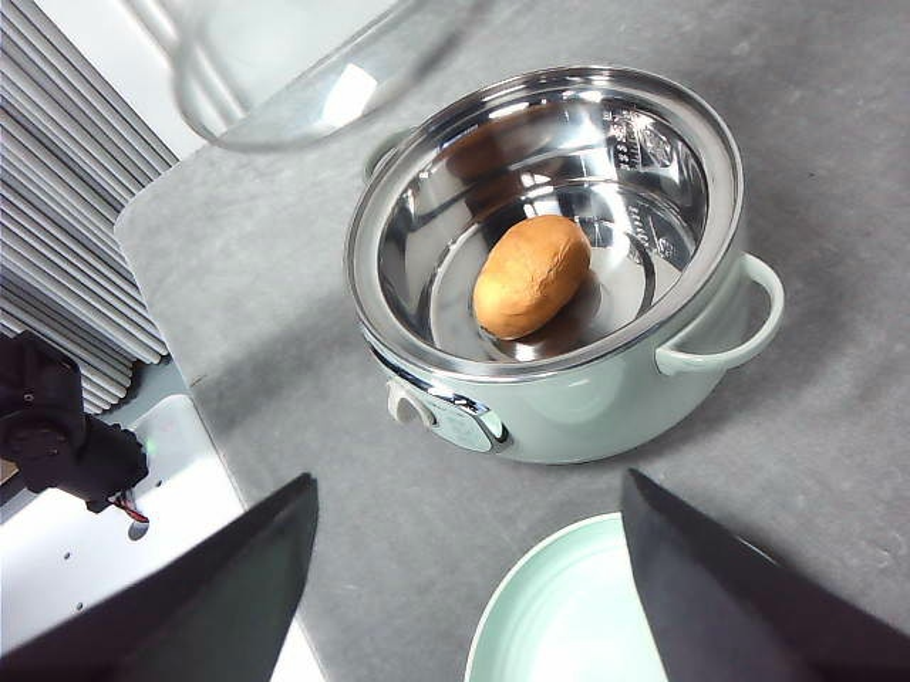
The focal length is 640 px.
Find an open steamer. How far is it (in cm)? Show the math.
Position in the image: (568, 384)
Edge pixels: (363, 331), (743, 208)
Apparent span = √((743 − 363)² + (331 − 208)²) = 399 px
Real span ≈ 21.9 cm
Depth = focal length × real span ÷ apparent span = 640 × 21.9 ÷ 399 = 35.1 cm
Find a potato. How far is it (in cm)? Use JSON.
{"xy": [532, 274], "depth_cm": 40.2}
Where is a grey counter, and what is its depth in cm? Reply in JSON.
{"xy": [853, 172], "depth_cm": 48.0}
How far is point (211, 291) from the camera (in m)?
0.65
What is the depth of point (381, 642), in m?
0.41
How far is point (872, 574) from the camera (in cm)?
34.8
